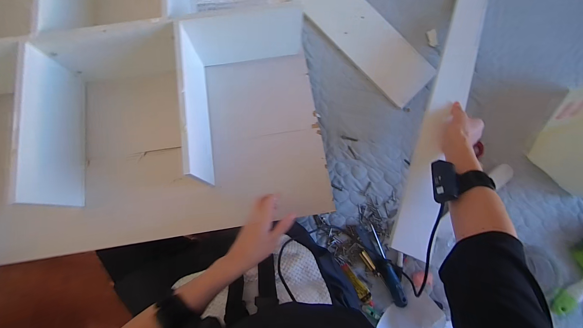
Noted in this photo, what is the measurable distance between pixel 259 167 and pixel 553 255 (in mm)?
723

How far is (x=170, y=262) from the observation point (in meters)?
0.58

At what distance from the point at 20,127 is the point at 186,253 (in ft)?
1.28

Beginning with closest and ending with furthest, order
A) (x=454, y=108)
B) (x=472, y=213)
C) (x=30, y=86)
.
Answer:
(x=472, y=213) → (x=30, y=86) → (x=454, y=108)

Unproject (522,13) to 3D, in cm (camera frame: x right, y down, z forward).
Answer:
(76.8, -50.0, 83.6)

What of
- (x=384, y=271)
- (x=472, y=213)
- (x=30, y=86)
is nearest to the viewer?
(x=472, y=213)

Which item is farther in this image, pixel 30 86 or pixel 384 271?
pixel 384 271

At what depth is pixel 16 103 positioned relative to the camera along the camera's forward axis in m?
0.43

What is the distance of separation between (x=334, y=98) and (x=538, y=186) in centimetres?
55.2

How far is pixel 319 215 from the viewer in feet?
2.06

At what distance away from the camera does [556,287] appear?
0.58 metres

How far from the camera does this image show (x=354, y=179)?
2.088ft

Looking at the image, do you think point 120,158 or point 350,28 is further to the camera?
point 350,28

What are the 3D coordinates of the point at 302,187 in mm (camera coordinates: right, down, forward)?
(24, 50, 537)

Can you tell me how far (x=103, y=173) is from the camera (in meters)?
0.54

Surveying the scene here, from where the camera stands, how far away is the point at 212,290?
13.99 inches

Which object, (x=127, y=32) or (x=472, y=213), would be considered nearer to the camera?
(x=472, y=213)

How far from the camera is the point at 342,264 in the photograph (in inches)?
23.57

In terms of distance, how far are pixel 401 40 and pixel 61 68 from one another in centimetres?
77.1

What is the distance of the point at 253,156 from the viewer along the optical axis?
0.57 m

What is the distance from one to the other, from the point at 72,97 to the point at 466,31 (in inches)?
36.09

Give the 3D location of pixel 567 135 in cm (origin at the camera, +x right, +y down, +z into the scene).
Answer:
(64.7, -6.7, 59.0)

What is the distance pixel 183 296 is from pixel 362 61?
643mm
